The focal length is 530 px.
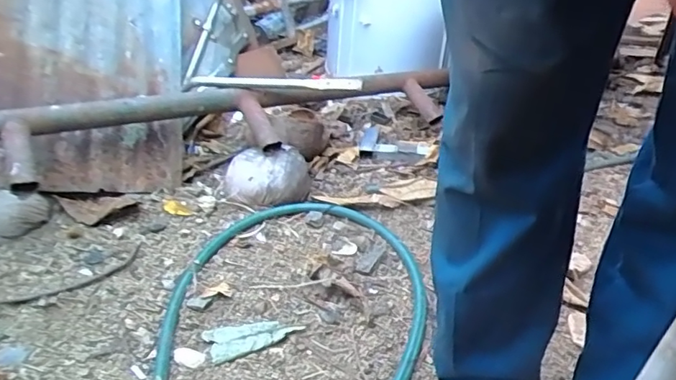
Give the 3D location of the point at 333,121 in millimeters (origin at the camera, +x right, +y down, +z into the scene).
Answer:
(-14, -212, 1627)

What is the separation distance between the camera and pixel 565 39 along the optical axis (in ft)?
1.41

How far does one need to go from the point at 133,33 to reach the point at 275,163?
1.981 ft

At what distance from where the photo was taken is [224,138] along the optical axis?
1555mm

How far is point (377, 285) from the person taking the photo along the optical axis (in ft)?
3.17

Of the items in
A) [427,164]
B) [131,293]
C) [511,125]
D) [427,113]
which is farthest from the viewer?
[427,113]

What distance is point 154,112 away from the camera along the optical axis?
1.32 meters

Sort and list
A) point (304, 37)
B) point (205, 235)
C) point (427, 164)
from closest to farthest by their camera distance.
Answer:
1. point (205, 235)
2. point (427, 164)
3. point (304, 37)

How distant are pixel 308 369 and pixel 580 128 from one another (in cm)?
53.6

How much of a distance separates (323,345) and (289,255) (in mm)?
237

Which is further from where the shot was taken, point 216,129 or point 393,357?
point 216,129

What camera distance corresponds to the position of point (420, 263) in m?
1.03

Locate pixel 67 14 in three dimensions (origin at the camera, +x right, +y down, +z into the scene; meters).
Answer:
(-0.743, -0.484, 1.453)

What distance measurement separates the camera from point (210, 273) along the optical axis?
1.00 metres

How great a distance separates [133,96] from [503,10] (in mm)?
1154

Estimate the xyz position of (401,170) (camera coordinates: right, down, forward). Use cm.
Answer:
(15.6, -4.8, 129.4)

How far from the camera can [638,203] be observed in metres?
0.55

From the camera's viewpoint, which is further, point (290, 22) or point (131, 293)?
point (290, 22)

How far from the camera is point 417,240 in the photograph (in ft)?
3.59

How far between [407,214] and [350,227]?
0.487 ft

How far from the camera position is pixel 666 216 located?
0.51 metres

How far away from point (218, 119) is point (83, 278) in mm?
675
